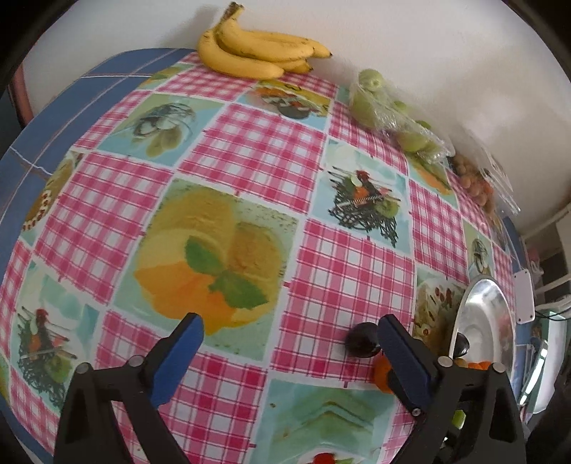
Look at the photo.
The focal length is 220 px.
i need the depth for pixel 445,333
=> Pixel 445,333 sits about 18.3 cm away.
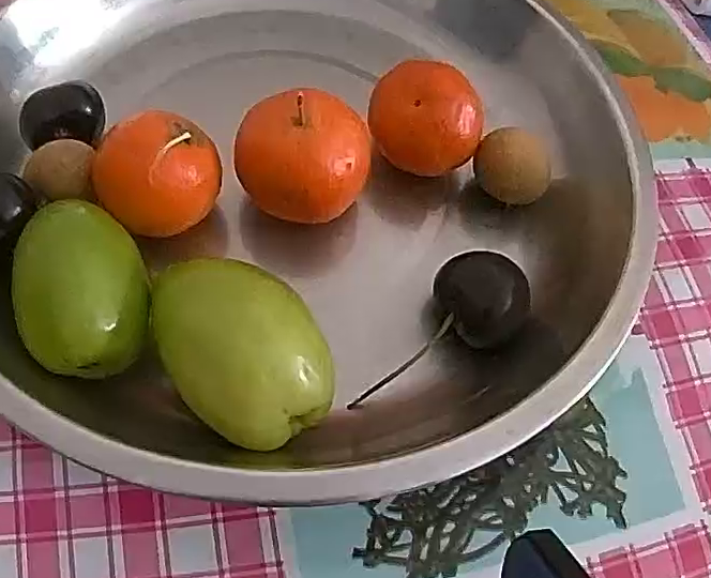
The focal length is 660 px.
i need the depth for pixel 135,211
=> Pixel 135,211 sits about 17.0 cm away.
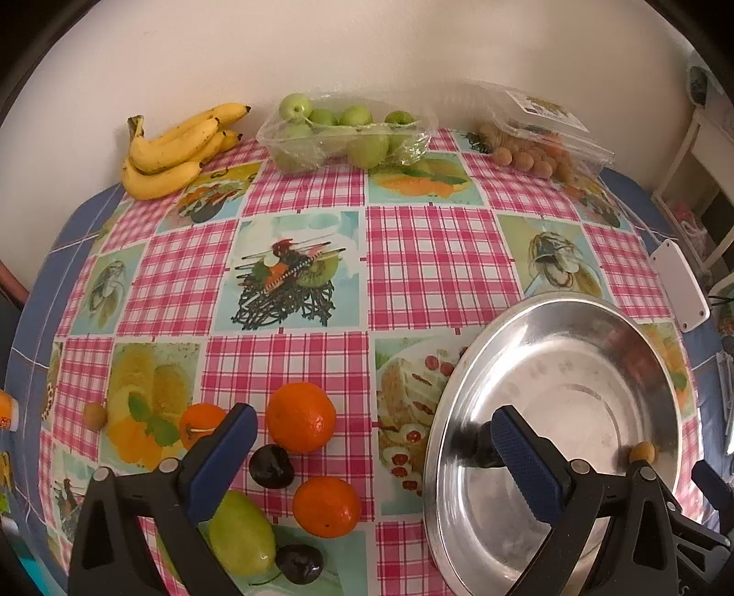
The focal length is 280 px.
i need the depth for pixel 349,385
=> Pixel 349,385 sits about 17.4 cm away.
